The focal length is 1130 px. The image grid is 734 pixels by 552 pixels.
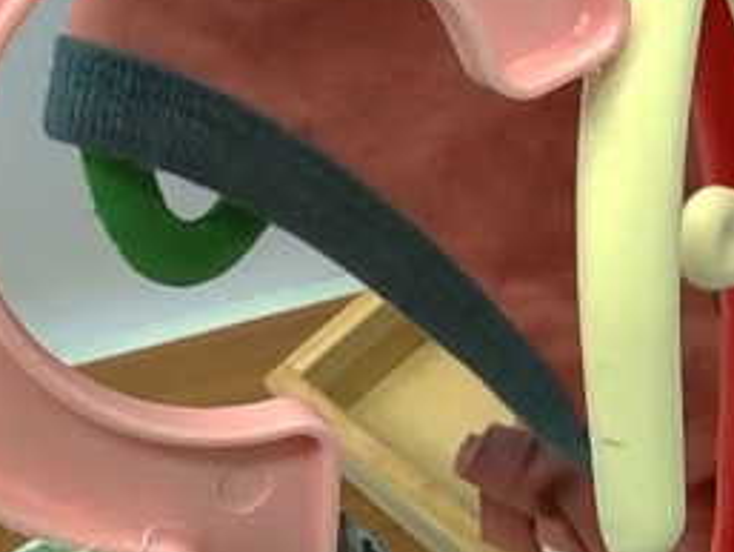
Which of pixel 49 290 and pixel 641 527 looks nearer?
pixel 641 527

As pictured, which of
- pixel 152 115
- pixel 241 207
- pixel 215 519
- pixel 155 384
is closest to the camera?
pixel 215 519

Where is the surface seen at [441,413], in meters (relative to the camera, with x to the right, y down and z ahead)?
(0.039, 0.074, 0.603)

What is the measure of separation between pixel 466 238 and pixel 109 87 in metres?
0.088

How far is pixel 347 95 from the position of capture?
0.676 ft

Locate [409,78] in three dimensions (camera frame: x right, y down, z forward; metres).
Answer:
(0.008, -0.036, 0.216)

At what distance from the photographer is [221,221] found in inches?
7.98

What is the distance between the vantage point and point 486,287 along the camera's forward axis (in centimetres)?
24.3

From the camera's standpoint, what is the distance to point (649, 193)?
112 millimetres

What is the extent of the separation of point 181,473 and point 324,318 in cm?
58.5

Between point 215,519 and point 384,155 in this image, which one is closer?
point 215,519

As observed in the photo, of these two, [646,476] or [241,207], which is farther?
[241,207]

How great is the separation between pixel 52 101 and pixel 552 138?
0.377ft

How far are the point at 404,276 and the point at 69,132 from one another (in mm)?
79

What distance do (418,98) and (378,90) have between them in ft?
0.034

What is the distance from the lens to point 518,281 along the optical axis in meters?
0.249

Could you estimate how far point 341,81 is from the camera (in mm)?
205

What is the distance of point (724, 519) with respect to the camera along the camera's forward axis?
262 mm

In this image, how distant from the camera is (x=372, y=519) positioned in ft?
1.911

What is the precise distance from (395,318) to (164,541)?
0.510 metres

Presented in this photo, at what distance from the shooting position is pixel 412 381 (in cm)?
62.6

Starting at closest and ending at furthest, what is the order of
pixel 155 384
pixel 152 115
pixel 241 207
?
pixel 152 115 < pixel 241 207 < pixel 155 384

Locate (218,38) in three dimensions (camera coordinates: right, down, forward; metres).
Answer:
(-0.024, -0.038, 0.185)
